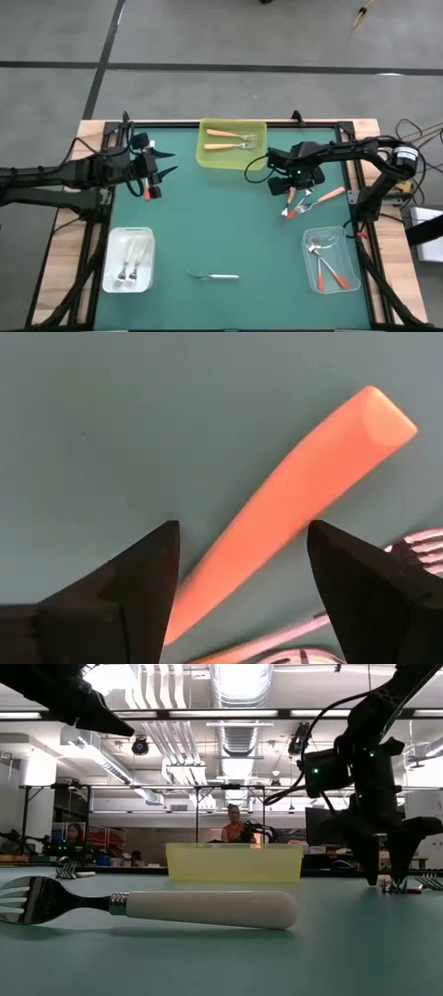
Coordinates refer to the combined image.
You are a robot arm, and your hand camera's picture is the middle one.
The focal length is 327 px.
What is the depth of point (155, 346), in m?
0.091
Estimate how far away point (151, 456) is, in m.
0.104
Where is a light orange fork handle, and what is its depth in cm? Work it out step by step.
Pixel: (288, 521)
Opposite edges: (253, 494), (291, 538)
Apparent size = √((291 − 253)² + (538 − 494)²) = 58 px
Physical size ≈ 2.0 cm
Depth = focal length × physical size / apparent size = 327 × 2.0 / 58 = 11.3 cm
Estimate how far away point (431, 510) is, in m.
0.114
